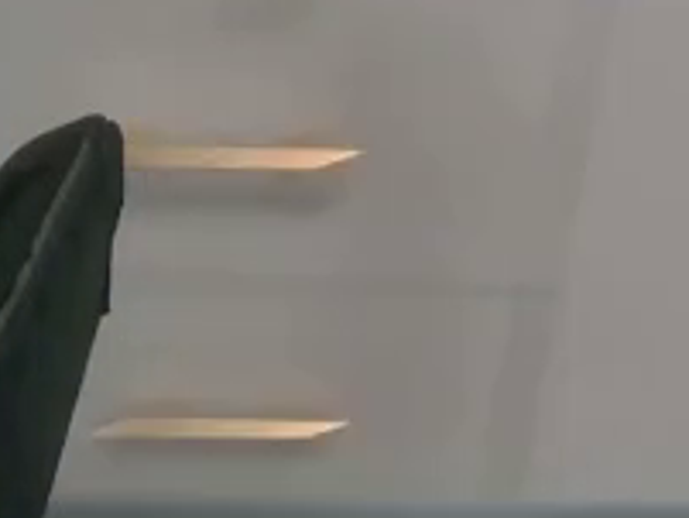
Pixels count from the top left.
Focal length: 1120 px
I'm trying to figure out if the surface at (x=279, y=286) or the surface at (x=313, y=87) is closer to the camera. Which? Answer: It's the surface at (x=313, y=87).
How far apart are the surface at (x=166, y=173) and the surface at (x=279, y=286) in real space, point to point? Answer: It comes to 118 mm.
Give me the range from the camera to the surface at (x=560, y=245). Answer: Maybe 755 mm.
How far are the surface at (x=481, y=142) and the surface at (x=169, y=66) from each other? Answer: Close to 195 mm.
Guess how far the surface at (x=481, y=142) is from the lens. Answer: About 702 mm.
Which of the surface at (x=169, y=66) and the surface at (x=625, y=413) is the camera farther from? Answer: The surface at (x=625, y=413) sits farther back.
